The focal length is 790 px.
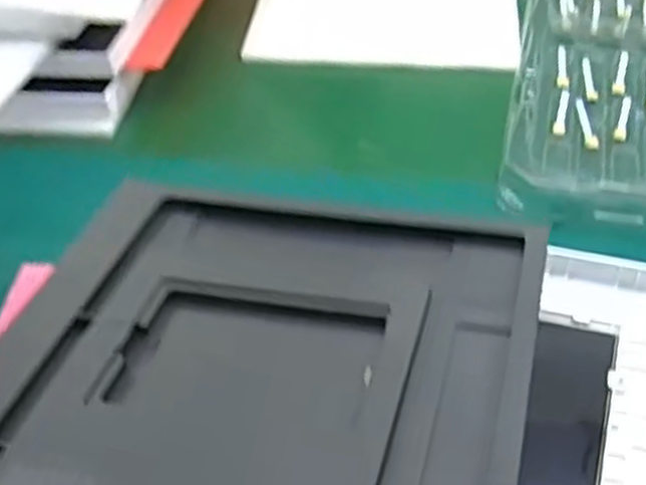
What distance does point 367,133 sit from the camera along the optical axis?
695 mm

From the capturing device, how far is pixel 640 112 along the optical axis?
0.626 meters

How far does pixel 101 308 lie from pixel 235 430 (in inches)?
3.84

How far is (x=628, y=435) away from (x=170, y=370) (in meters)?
0.226

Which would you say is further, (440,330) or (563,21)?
(563,21)

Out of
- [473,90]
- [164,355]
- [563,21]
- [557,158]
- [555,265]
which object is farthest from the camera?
[563,21]

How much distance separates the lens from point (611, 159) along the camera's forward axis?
585 mm

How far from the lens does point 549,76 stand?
663 mm

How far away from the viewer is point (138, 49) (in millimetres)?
680

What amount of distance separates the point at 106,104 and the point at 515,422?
1.505 feet

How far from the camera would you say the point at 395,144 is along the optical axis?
0.688 metres

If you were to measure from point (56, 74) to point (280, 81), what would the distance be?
0.178m

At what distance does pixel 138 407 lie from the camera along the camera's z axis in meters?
0.359

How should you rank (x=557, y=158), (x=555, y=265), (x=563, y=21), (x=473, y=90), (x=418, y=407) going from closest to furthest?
(x=418, y=407) < (x=555, y=265) < (x=557, y=158) < (x=473, y=90) < (x=563, y=21)

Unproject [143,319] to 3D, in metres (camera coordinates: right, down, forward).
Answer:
(-0.085, 0.038, 0.397)

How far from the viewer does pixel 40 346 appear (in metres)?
0.382

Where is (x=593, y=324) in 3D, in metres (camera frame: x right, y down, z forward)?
(0.153, 0.046, 0.430)

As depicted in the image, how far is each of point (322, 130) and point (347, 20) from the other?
16.0cm

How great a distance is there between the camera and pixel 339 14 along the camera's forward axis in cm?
81.1

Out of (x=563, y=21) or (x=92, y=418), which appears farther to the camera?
(x=563, y=21)

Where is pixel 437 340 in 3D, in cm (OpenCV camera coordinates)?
(5.5, 4.7, 37.4)

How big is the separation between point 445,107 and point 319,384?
377 mm

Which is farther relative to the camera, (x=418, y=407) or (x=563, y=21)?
(x=563, y=21)
